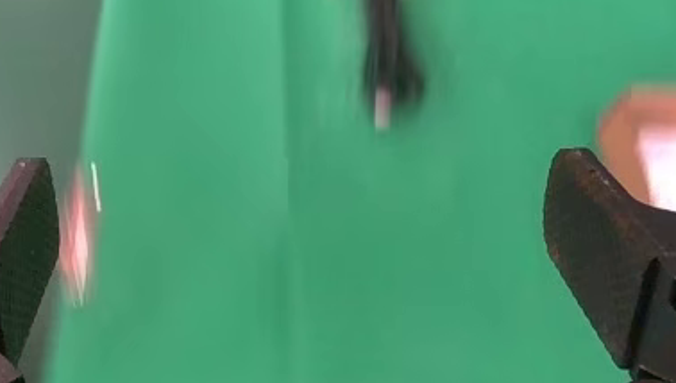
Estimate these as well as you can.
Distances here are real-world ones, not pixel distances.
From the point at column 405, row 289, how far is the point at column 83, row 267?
20.7 centimetres
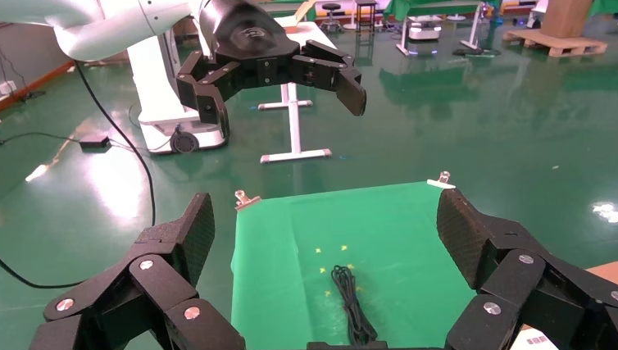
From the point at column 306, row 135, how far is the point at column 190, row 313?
152.1 centimetres
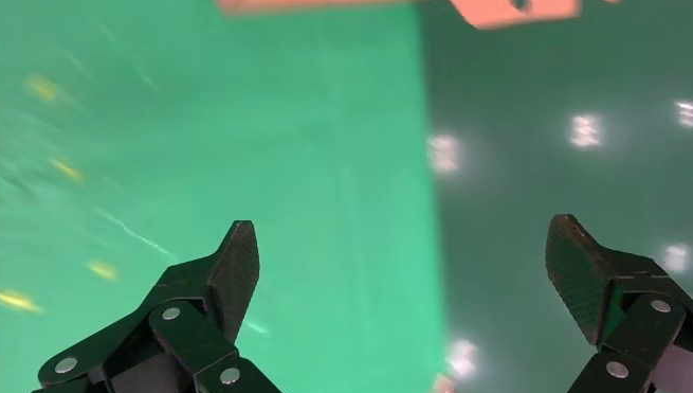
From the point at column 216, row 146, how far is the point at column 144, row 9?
11.4 centimetres
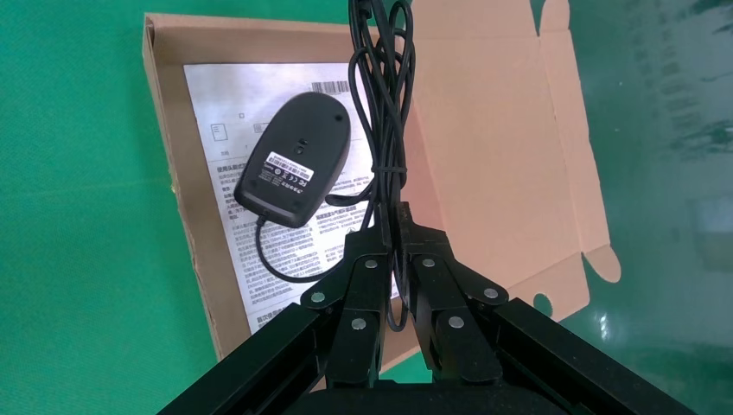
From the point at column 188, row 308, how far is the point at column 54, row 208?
9.5 centimetres
